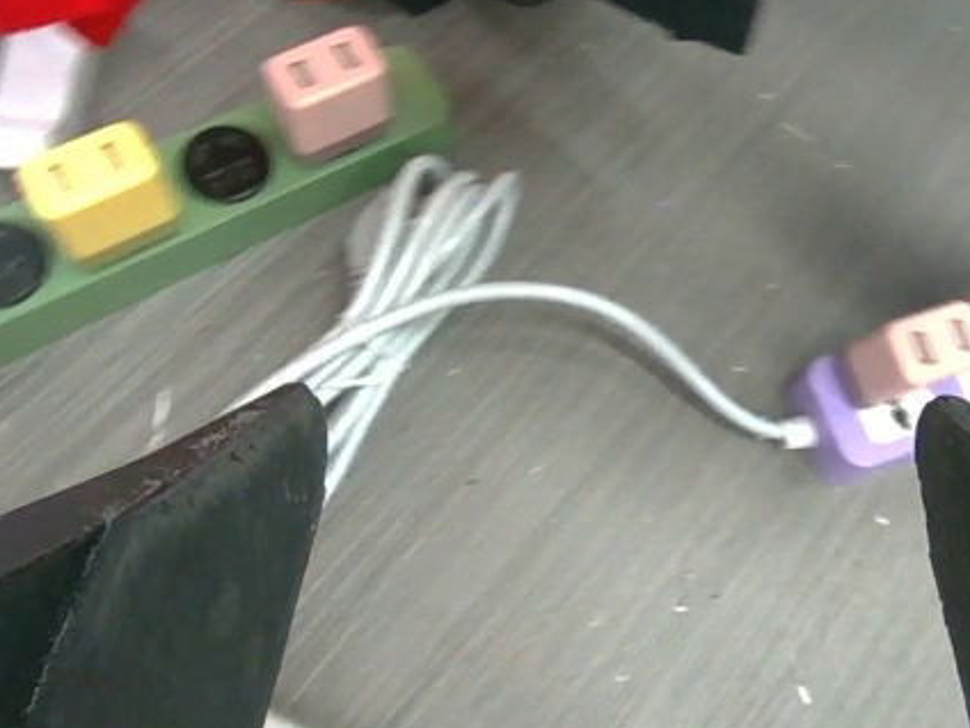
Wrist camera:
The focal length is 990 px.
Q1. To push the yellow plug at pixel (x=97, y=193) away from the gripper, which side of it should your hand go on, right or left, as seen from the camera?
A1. right

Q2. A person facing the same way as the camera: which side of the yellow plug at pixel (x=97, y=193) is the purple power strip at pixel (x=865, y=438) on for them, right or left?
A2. right

